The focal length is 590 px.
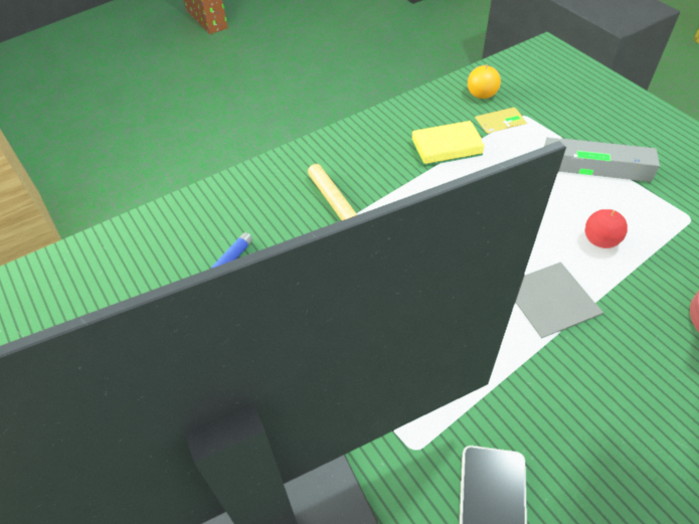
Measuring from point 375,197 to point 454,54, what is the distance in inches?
72.02

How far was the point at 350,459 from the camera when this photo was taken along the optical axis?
2.337 feet

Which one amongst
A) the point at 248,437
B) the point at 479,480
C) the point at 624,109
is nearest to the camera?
the point at 248,437

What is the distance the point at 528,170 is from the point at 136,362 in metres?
0.286

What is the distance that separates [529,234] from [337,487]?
1.280 ft

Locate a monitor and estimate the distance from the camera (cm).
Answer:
(226, 356), 40.0 cm

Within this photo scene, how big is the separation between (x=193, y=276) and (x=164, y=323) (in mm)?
35

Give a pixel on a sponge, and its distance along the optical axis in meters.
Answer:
(448,143), 1.043 meters

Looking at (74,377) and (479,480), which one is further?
(479,480)

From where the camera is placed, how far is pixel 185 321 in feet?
1.165

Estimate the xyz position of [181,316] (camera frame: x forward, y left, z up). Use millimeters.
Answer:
(350, 100, -32)

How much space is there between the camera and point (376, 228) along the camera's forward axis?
37.4cm

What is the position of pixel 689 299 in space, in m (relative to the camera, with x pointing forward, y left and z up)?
(0.845, -0.496, -0.054)

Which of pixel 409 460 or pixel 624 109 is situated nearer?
pixel 409 460

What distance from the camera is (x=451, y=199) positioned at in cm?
38.7

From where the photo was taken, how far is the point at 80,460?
0.411m

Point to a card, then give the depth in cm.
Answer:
(501, 120), 111.8 cm

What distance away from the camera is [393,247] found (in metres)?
0.397

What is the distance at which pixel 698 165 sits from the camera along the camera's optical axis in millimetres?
1025

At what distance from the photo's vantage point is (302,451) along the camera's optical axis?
569 mm

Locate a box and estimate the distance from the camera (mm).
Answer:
(607,160), 984 mm
